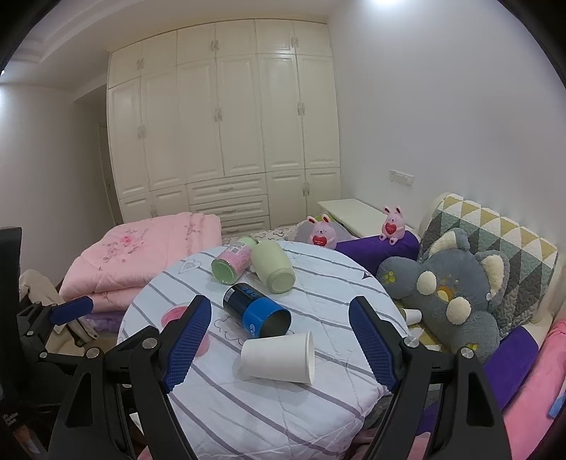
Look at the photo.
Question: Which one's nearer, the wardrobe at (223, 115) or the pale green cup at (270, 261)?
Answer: The pale green cup, it seems.

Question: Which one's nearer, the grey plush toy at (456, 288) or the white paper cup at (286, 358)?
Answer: The white paper cup, it seems.

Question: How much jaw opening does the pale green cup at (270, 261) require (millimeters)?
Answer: Best guess: 73 mm.

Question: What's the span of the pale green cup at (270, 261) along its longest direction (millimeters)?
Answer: Approximately 121 mm.

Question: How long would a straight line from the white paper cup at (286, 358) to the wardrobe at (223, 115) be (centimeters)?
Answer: 205.7 cm

